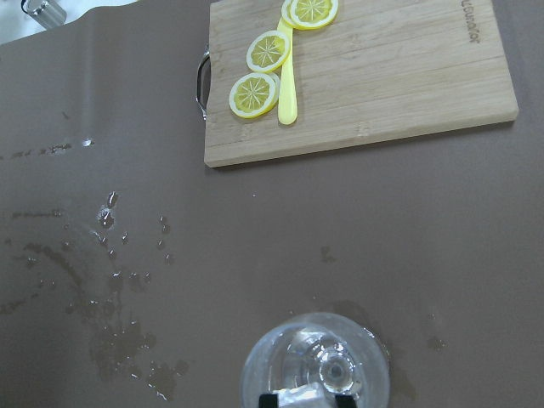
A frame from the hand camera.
Question: How far apart are the spot at pixel (106, 116) and the spot at pixel (340, 52) in real space, point to point? Round it. Don't use digits.
Answer: thirty-four centimetres

Question: How far apart are the spot at pixel (443, 368) and the spot at pixel (415, 71) in real space, point to point? Round it. Don't use digits.
Answer: twenty-nine centimetres

Question: How far apart are the spot at pixel (430, 183) and the spot at pixel (508, 15) in real space, point to point? Round it. Don't use digits.
Answer: twenty centimetres

Question: Depth reading at the spot at pixel (508, 15)? Round it. Don't use digits.
Answer: forty-one centimetres

Question: Which is farther away in this picture, the spot at pixel (340, 52) or the spot at pixel (430, 183)?
Answer: the spot at pixel (340, 52)

Question: Compare the spot at pixel (106, 116) with the spot at pixel (392, 263): which one is closer to the camera?
Answer: the spot at pixel (392, 263)

Question: Of the spot at pixel (415, 71) and the spot at pixel (443, 368), which sits deeper in the scene?
Answer: the spot at pixel (415, 71)

